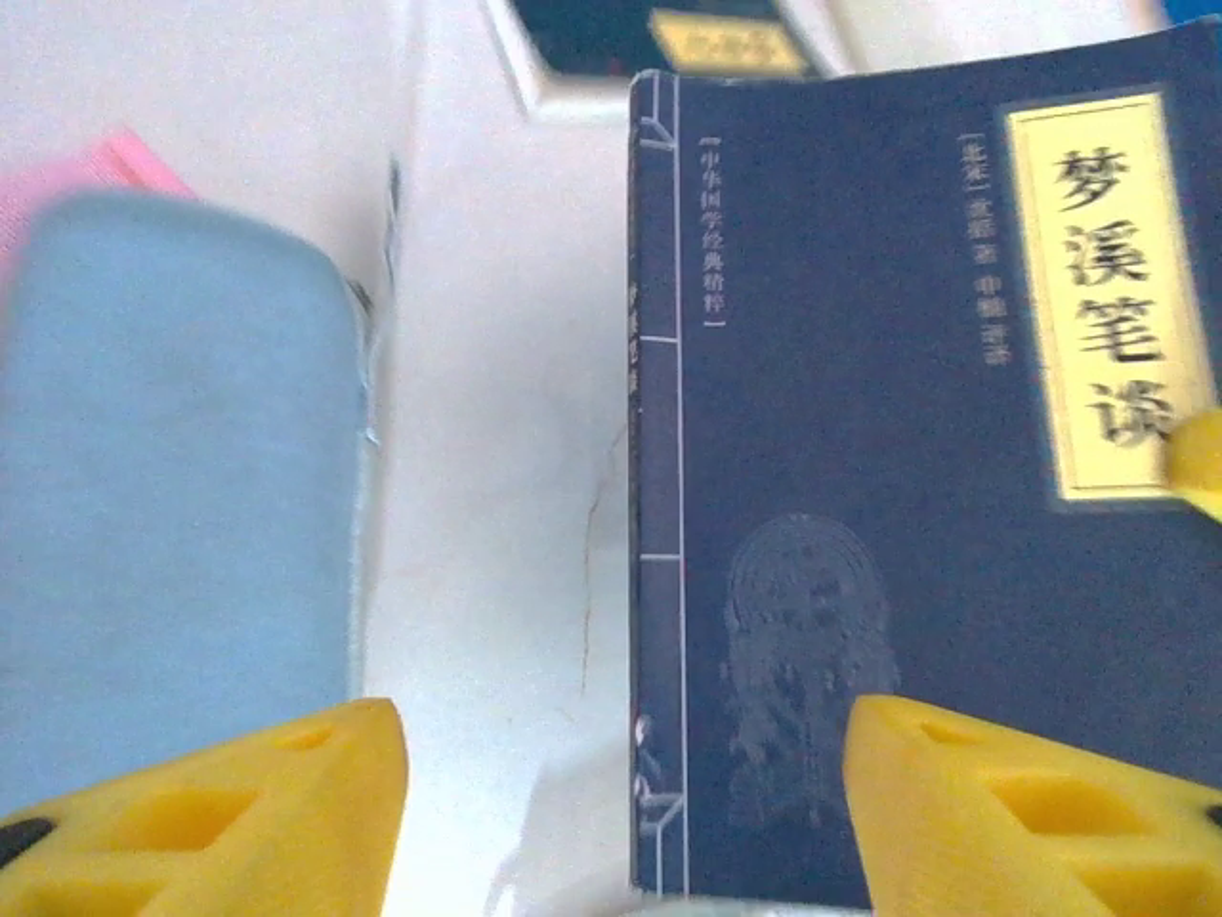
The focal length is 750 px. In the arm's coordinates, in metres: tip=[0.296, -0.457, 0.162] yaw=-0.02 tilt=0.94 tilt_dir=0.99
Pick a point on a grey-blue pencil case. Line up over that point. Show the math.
Grey-blue pencil case: at (172, 497)
Where the gripper would land: (321, 714)
Gap right in the image ≈ -0.046 m
Gap up in the image ≈ 0.047 m
Image right, in the arm's axes = (cos(yaw), sin(yaw)) = (cos(-0.02), sin(-0.02)) = (1.000, -0.020)
Image up, in the arm's axes = (-sin(yaw), cos(yaw)) = (0.020, 1.000)
Move = gap right × image right + gap up × image up = -0.046 × (1.000, -0.020) + 0.047 × (0.020, 1.000) = (-0.045, 0.048) m
New position = tip + move = (0.296, -0.457) + (-0.045, 0.048) = (0.251, -0.409) m
Distance to move = √((-0.045)² + 0.048²) = 0.066 m
Lined up already (within 0.02 m)? 0.066 ≥ 0.02, so no
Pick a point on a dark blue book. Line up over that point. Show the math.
Dark blue book: at (917, 497)
Where the gripper would land: (321, 714)
Gap right in the image ≈ 0.079 m
Gap up in the image ≈ 0.043 m
Image right, in the arm's axes = (cos(yaw), sin(yaw)) = (cos(-0.02), sin(-0.02)) = (1.000, -0.020)
Image up, in the arm's axes = (-sin(yaw), cos(yaw)) = (0.020, 1.000)
Move = gap right × image right + gap up × image up = 0.079 × (1.000, -0.020) + 0.043 × (0.020, 1.000) = (0.080, 0.041) m
New position = tip + move = (0.296, -0.457) + (0.080, 0.041) = (0.376, -0.416) m
Distance to move = √(0.080² + 0.041²) = 0.090 m
Lined up already (within 0.02 m)? 0.090 ≥ 0.02, so no
